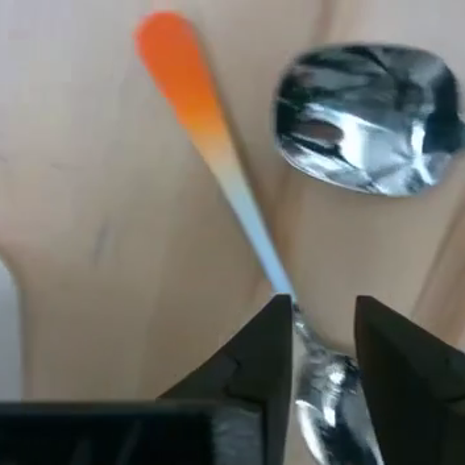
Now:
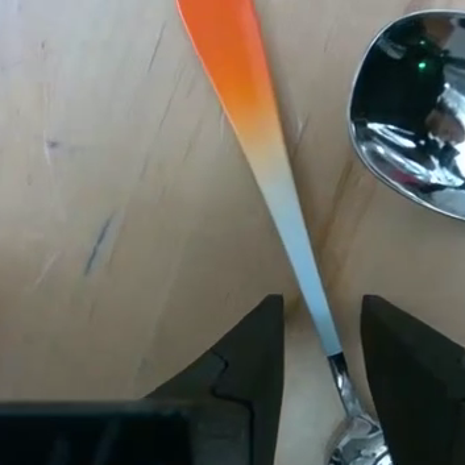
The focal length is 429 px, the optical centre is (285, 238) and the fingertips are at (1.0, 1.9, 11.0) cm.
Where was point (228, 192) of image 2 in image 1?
[196, 192]
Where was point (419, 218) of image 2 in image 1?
[342, 197]
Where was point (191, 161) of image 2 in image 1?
[165, 170]
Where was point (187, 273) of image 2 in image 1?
[173, 257]
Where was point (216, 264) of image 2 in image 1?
[195, 248]
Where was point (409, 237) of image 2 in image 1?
[338, 213]
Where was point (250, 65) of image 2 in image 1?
[200, 93]
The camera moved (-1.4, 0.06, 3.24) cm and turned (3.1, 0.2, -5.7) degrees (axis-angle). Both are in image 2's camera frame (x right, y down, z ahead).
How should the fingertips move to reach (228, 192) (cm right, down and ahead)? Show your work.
Same point in image 1: (196, 192)
Lens distortion: small
Corrected for the turn = (196, 192) rotated by (-3.1, -0.2, 5.7) degrees = (199, 207)
Parallax in x = 199 - 228 = -29 px
Pixels from centre = 199 - 285 = -86 px
Depth = (focal length × move right - pixels from centre × move ahead) / parallax = (429 × (-1.4) - (-86) × 3.24) / (-29) = (-600.6 - (-278.64)) / (-29) = -321.96 / (-29) = 11.1 cm
Right of the camera = (x - centre x) × depth / focal length = (228 - 285) × 11.1 / 429 = -1.5 cm
Down from the camera = (y - centre y) × depth / focal length = (192 - 238) × 11.1 / 429 = -1.2 cm
Offset = (right, down, depth) - fingertips = (-1.5, -1.2, 11.1) - (1.0, 1.9, 11.0) = (-2.5, -3.1, 0.1) cm
Is that point where the fingertips would close? no
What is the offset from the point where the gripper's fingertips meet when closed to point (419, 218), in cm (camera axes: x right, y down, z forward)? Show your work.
Same point in image 1: (342, 197)
Lens distortion: small
Corrected for the turn = (342, 197) rotated by (-3.1, -0.2, 5.7) degrees = (343, 226)
Parallax in x = 343 - 419 = -76 px
Pixels from centre = 343 - 285 = 58 px
Depth = (focal length × move right - pixels from centre × move ahead) / parallax = (429 × (-1.4) - 58 × 3.24) / (-76) = (-600.6 - 187.92) / (-76) = -788.52 / (-76) = 10.4 cm
Right of the camera = (x - centre x) × depth / focal length = (419 - 285) × 10.4 / 429 = 3.2 cm
Down from the camera = (y - centre y) × depth / focal length = (218 - 238) × 10.4 / 429 = -0.5 cm
Offset = (right, down, depth) - fingertips = (3.2, -0.5, 10.4) - (1.0, 1.9, 11.0) = (2.2, -2.4, -0.6) cm
Is that point where the fingertips would close? no
